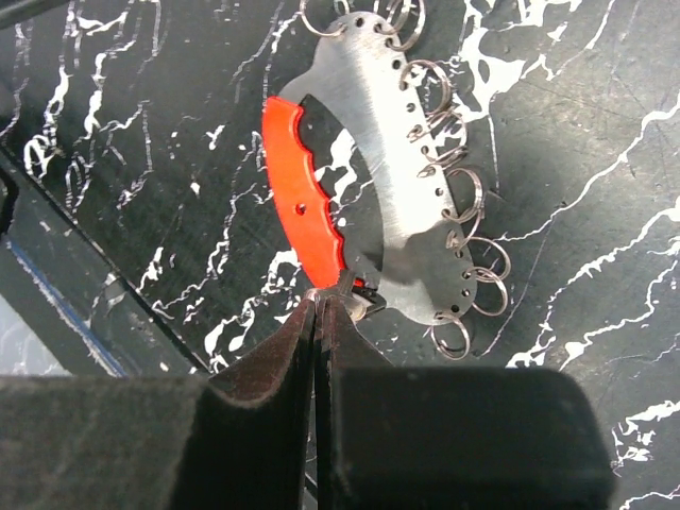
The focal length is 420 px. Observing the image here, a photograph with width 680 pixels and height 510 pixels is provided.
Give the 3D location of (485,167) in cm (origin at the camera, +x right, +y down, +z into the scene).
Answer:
(6.3, -4.0, 18.2)

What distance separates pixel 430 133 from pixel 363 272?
0.075 m

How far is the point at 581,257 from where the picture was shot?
17.3 cm

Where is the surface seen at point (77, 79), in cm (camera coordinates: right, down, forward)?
(-17.5, -11.9, 27.4)

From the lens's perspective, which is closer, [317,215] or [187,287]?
[317,215]

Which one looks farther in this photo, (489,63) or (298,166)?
(298,166)

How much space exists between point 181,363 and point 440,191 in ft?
0.707

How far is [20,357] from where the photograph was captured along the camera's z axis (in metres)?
0.383

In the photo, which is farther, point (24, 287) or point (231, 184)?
point (24, 287)

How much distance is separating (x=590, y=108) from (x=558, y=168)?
0.080ft

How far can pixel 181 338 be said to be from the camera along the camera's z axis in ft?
0.935

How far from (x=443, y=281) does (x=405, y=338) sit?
0.037 m

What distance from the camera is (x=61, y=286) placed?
13.19 inches

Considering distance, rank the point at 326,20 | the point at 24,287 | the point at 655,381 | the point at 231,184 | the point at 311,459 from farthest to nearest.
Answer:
the point at 24,287
the point at 231,184
the point at 326,20
the point at 655,381
the point at 311,459

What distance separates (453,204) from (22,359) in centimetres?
41.1

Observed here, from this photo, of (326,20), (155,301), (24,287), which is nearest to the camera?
(326,20)

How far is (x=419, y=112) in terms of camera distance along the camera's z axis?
0.187m

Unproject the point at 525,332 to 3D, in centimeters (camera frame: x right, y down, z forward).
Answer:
(8.4, 3.3, 19.0)

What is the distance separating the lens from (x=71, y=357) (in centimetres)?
34.6

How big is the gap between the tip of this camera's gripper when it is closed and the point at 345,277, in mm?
53

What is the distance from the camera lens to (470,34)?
0.173 m

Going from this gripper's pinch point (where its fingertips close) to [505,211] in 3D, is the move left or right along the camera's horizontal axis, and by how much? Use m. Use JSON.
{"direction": "right", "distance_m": 0.080}

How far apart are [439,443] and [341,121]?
0.190 m

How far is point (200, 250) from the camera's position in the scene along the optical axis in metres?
0.261

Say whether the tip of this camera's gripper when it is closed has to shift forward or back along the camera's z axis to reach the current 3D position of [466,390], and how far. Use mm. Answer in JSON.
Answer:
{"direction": "back", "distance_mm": 116}

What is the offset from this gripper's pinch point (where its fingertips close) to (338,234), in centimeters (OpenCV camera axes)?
(0.7, -3.0, 6.8)

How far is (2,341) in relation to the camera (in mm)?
390
